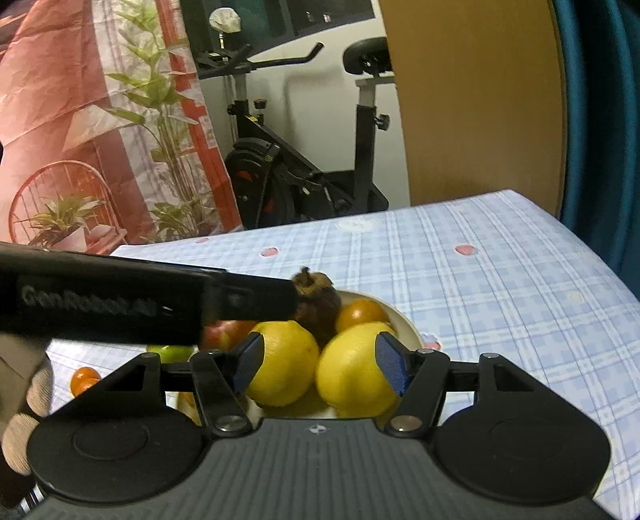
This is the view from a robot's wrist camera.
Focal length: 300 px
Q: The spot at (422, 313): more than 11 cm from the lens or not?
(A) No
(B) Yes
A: B
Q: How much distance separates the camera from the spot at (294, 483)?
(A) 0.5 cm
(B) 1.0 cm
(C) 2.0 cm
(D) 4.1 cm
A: D
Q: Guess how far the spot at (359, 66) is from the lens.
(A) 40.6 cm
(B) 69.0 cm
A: B
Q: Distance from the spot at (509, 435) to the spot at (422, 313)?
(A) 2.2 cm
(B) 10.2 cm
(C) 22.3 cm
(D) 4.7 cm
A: C
